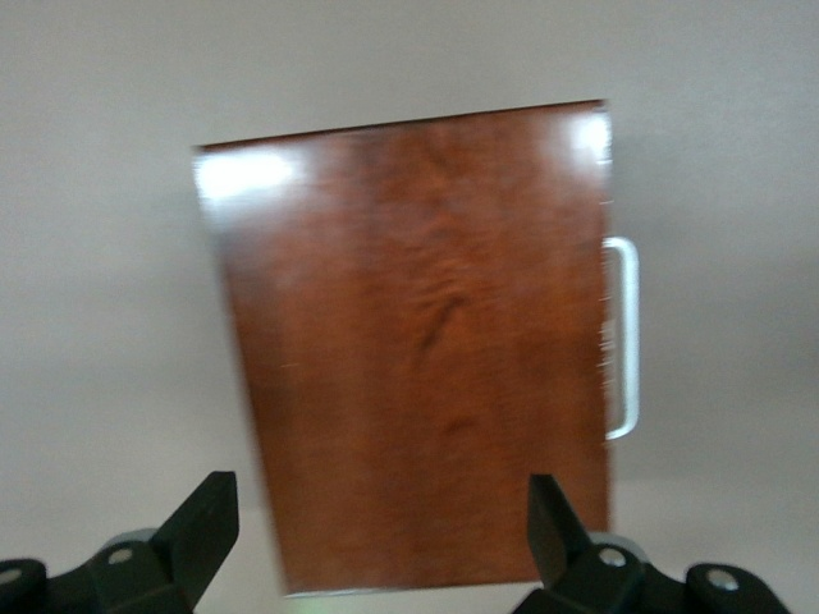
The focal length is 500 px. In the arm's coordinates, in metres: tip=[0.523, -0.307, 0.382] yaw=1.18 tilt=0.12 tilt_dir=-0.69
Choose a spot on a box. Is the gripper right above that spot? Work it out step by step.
Box: pixel (422, 346)
Spot straight below the gripper: (407, 351)
Offset right in the image ≈ 0.011 m
Offset up in the image ≈ 0.003 m
Image right, in the arm's axes = (cos(yaw), sin(yaw)) = (cos(1.18), sin(1.18)) = (0.381, 0.925)
Image up, in the arm's axes = (-sin(yaw), cos(yaw)) = (-0.925, 0.381)
Move = offset right × image right + offset up × image up = 0.011 × (0.381, 0.925) + 0.003 × (-0.925, 0.381) = (0.001, 0.011) m
Goal = tip + move = (0.523, -0.307) + (0.001, 0.011) = (0.524, -0.296) m
Length of the move = √(0.001² + 0.011²) = 0.011 m
Lined up (within 0.02 m)? 0.011 < 0.02, so yes
